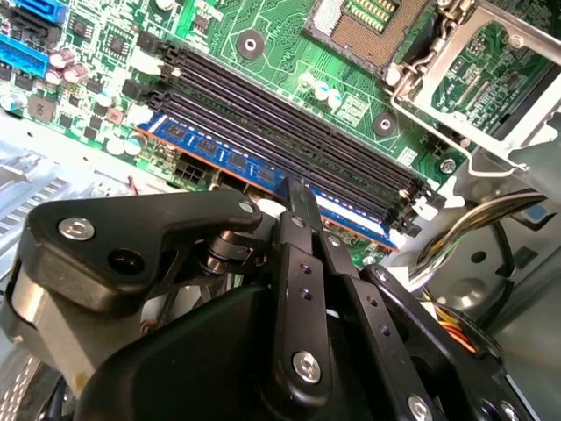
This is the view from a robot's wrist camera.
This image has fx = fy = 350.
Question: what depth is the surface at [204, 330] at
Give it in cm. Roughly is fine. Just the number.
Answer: 7

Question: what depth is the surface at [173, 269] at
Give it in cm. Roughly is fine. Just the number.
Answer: 9

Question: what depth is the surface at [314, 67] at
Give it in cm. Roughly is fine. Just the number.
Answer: 16

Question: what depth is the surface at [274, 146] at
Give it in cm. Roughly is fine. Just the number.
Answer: 17

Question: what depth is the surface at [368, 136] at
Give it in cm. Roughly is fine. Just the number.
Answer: 18

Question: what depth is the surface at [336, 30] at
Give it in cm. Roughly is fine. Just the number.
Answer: 15

